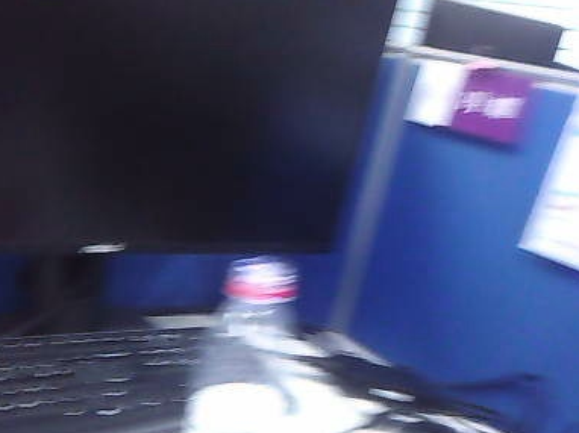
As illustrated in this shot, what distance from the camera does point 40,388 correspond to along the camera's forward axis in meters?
0.581

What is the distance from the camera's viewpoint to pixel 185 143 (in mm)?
648

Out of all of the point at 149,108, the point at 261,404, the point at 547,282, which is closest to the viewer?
the point at 261,404

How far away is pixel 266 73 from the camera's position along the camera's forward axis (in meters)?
0.670

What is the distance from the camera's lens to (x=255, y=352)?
1.366 ft

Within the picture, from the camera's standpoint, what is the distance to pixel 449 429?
2.251ft

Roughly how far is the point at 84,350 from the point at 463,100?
1.893ft

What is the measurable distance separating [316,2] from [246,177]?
0.182 meters

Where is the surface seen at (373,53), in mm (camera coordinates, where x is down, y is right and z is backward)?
(-171, 88, -741)

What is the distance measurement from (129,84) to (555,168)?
50.7 cm

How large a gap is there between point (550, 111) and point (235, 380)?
23.19 inches

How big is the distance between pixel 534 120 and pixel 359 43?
26.3cm

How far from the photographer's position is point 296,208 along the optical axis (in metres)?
0.765

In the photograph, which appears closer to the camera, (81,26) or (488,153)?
(81,26)

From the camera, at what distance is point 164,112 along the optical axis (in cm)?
62.2

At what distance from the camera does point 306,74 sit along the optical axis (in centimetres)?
70.0

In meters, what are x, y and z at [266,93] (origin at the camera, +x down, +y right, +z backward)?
(-0.121, -0.023, -0.680)

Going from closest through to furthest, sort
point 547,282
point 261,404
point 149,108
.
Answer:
1. point 261,404
2. point 149,108
3. point 547,282

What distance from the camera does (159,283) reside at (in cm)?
86.5

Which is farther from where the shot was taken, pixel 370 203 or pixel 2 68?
pixel 370 203

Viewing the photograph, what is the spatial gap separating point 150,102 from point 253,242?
20.6 centimetres

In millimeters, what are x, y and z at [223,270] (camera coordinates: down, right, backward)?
(73, -89, -920)

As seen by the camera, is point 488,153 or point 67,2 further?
point 488,153
